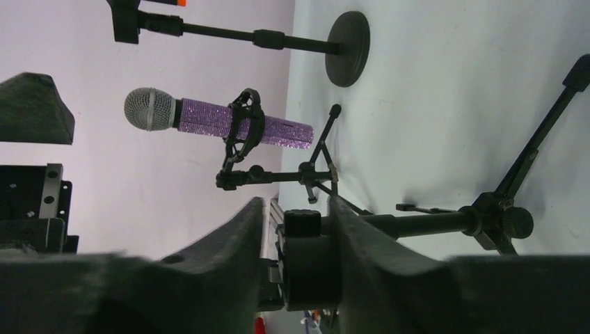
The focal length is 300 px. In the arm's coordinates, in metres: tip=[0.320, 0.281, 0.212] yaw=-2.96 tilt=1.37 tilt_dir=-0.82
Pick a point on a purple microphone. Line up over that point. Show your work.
Purple microphone: at (156, 113)
Spot straight below the gripper: (544, 200)
Offset right in the image ≈ -0.220 m
Offset up in the image ≈ 0.094 m
Image right, in the arm's axes = (cos(yaw), sin(yaw)) = (cos(-2.96), sin(-2.96)) = (-0.984, -0.181)
Image up, in the arm's axes = (-sin(yaw), cos(yaw)) = (0.181, -0.984)
Move = offset right × image right + offset up × image up = -0.220 × (-0.984, -0.181) + 0.094 × (0.181, -0.984) = (0.233, -0.053) m
Target = tip + move = (0.320, 0.281) + (0.233, -0.053) = (0.553, 0.228) m
Length of the move = √(0.233² + (-0.053)²) = 0.239 m
Already lined up (within 0.02 m)? 0.239 ≥ 0.02, so no
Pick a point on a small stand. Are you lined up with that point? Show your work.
Small stand: at (345, 49)
Spot straight below the gripper: (544, 200)
Offset right in the image ≈ -0.232 m
Offset up in the image ≈ 0.219 m
Image right, in the arm's axes = (cos(yaw), sin(yaw)) = (cos(-2.96), sin(-2.96)) = (-0.984, -0.181)
Image up, in the arm's axes = (-sin(yaw), cos(yaw)) = (0.181, -0.984)
Move = offset right × image right + offset up × image up = -0.232 × (-0.984, -0.181) + 0.219 × (0.181, -0.984) = (0.268, -0.174) m
Target = tip + move = (0.320, 0.281) + (0.268, -0.174) = (0.588, 0.107) m
Length of the move = √(0.268² + (-0.174)²) = 0.320 m
Lined up (within 0.02 m)? 0.320 ≥ 0.02, so no
